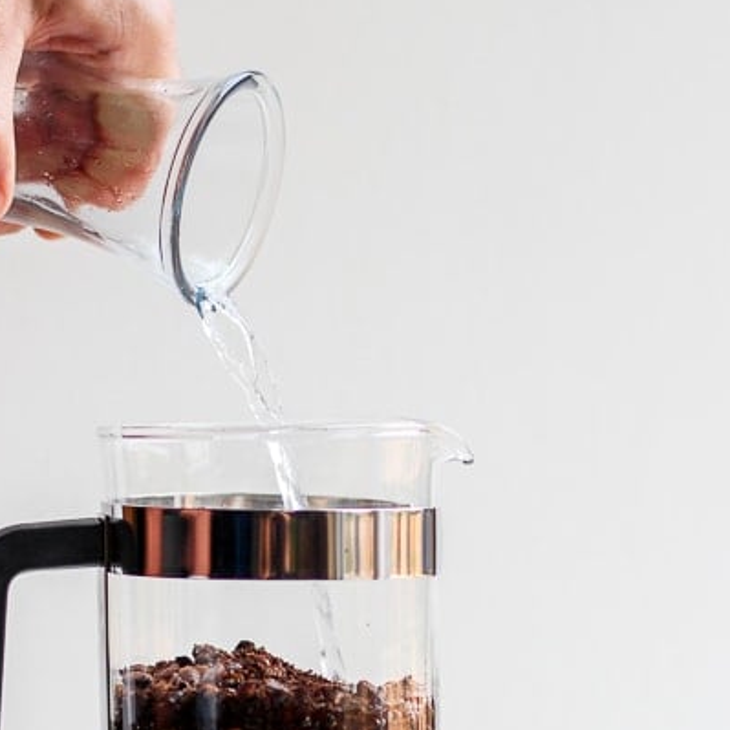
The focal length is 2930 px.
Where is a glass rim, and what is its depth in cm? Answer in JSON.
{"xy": [268, 429], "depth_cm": 84.7}
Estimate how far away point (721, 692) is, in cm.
115.7
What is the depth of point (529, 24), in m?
1.133
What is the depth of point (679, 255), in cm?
114.4
